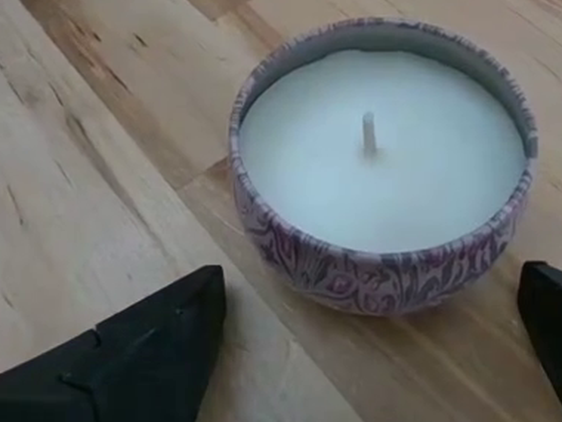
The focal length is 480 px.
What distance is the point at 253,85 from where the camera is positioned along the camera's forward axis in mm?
93

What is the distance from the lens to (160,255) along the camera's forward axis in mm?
111

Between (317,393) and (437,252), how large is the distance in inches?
1.54

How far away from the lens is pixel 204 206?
11.6 cm

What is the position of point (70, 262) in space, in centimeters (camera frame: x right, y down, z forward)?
(-4.7, 1.2, 11.3)

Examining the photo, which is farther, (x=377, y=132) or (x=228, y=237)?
(x=228, y=237)

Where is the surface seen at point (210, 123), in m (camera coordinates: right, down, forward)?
(-0.018, -0.023, 0.128)

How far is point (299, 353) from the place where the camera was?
0.322ft

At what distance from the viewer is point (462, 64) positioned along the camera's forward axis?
9.1 centimetres

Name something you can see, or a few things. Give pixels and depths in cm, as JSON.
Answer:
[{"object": "candle tin", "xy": [380, 165], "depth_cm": 8.6}]

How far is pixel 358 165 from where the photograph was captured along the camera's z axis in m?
0.09

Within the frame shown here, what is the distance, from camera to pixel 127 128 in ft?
0.42

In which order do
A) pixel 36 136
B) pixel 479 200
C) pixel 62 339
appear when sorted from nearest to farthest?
pixel 479 200
pixel 62 339
pixel 36 136

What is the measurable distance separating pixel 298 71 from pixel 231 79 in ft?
0.14

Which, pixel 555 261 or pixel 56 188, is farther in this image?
pixel 56 188

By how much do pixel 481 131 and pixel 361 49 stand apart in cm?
3.0

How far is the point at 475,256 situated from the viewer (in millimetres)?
79
